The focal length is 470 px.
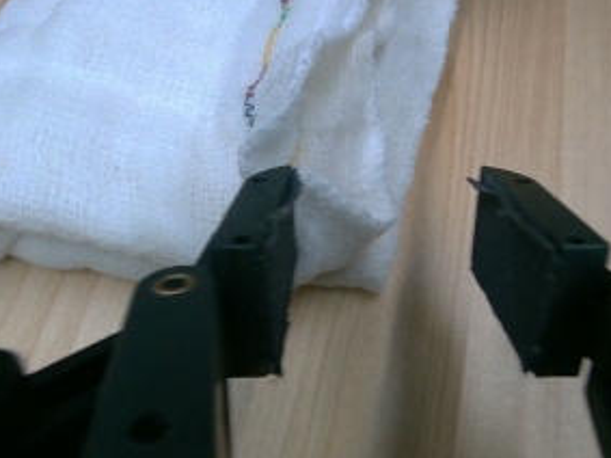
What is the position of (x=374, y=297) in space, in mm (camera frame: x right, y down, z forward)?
(19, 18, 126)

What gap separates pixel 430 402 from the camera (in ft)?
0.369

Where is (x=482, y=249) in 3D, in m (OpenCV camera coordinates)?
(0.037, 0.004, 0.096)

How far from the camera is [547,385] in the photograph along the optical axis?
11.0 centimetres

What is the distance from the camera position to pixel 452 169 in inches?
5.50

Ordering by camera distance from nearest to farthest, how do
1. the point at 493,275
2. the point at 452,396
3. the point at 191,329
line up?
the point at 191,329 → the point at 493,275 → the point at 452,396

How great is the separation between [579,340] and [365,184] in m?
0.052

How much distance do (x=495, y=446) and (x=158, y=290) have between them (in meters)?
0.085

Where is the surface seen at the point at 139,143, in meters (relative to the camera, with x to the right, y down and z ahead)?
(-0.043, -0.022, 0.126)

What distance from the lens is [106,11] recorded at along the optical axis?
144mm

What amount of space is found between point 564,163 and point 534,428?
0.256ft

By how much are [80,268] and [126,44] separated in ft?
0.214

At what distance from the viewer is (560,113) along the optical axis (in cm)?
14.4

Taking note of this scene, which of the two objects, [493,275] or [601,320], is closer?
[601,320]

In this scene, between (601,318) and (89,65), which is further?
(89,65)

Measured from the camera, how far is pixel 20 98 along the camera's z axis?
5.25 inches

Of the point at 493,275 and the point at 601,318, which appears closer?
the point at 601,318

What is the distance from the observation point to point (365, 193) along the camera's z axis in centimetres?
10.2

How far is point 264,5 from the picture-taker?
13.9 centimetres

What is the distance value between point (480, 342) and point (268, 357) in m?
0.061

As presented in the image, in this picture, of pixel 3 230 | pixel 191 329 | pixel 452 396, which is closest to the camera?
pixel 191 329

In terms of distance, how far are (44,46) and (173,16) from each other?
0.121 feet

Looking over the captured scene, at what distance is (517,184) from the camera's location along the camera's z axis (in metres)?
0.087
